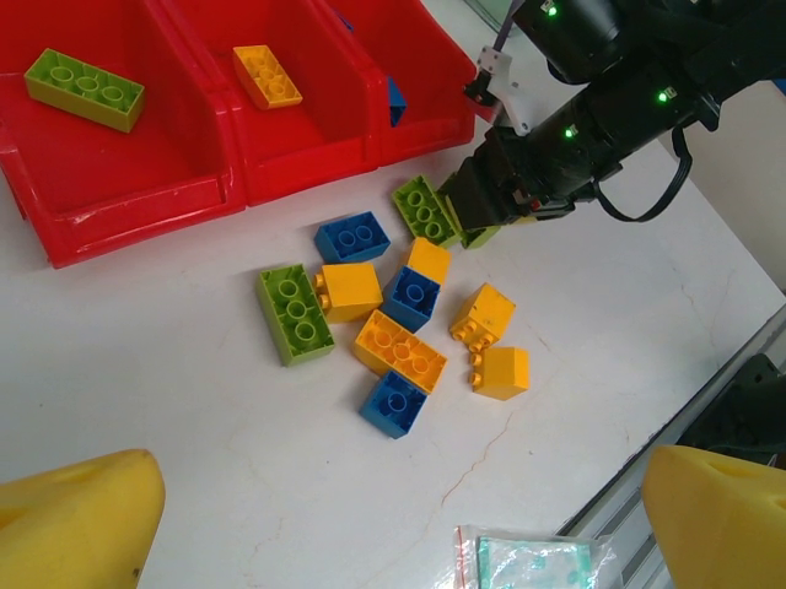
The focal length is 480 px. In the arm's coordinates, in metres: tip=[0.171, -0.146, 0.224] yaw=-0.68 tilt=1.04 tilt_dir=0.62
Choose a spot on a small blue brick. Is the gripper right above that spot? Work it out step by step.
Small blue brick: at (394, 404)
Spot straight below the gripper: (243, 541)
Gap right in the image ≈ 0.085 m
Gap up in the image ≈ 0.083 m
Image right, in the arm's axes = (cos(yaw), sin(yaw)) = (cos(-0.68), sin(-0.68)) = (0.778, -0.629)
Image up, in the arm's axes = (-sin(yaw), cos(yaw)) = (0.629, 0.778)
Move = gap right × image right + gap up × image up = 0.085 × (0.778, -0.629) + 0.083 × (0.629, 0.778) = (0.118, 0.011) m
Target = tip + move = (0.171, -0.146) + (0.118, 0.011) = (0.289, -0.135) m
Length of the move = √(0.118² + 0.011²) = 0.119 m
Lined up (within 0.02 m)? 0.119 ≥ 0.02, so no
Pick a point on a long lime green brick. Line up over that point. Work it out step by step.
Long lime green brick: at (64, 82)
Spot straight below the gripper: (243, 541)
Gap right in the image ≈ -0.163 m
Gap up in the image ≈ 0.271 m
Image right, in the arm's axes = (cos(yaw), sin(yaw)) = (cos(-0.68), sin(-0.68)) = (0.778, -0.629)
Image up, in the arm's axes = (-sin(yaw), cos(yaw)) = (0.629, 0.778)
Move = gap right × image right + gap up × image up = -0.163 × (0.778, -0.629) + 0.271 × (0.629, 0.778) = (0.044, 0.313) m
Target = tip + move = (0.171, -0.146) + (0.044, 0.313) = (0.215, 0.167) m
Length of the move = √(0.044² + 0.313²) = 0.316 m
Lined up before moving (within 0.02 m)? 0.316 ≥ 0.02, so no
